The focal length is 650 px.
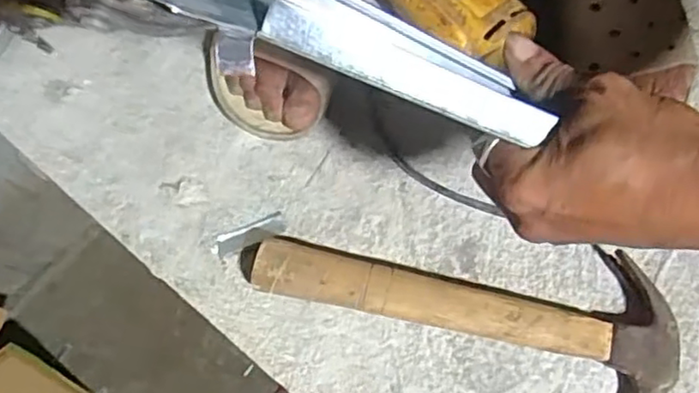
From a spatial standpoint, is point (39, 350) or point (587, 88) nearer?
point (587, 88)

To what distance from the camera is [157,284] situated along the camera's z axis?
164.5cm

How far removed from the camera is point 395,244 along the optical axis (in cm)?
51.8

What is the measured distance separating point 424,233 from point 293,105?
14.9cm

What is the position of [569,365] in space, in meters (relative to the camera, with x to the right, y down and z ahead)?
(0.166, 0.127, 0.479)

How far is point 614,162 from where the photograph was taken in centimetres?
26.0

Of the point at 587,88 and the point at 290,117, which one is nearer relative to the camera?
the point at 587,88

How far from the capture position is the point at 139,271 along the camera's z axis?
165.4cm

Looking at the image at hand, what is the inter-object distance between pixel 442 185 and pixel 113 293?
1.328m

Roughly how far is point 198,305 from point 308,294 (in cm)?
9.4

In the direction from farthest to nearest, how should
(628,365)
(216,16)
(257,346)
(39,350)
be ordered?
(39,350) > (257,346) > (628,365) > (216,16)

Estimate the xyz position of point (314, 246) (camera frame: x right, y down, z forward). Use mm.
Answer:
(-26, 38, 490)

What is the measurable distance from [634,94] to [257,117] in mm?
334

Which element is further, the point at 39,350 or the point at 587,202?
the point at 39,350

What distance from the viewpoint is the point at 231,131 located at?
55.6 cm

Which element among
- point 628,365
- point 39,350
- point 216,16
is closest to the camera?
point 216,16

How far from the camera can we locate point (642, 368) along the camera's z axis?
0.446m

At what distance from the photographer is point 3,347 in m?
1.448

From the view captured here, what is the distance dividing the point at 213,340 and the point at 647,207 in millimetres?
1449

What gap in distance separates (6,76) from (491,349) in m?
0.472

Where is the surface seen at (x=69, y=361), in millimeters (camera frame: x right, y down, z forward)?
(-677, 399, 1607)

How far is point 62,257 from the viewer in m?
1.619

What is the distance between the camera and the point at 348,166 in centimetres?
54.0
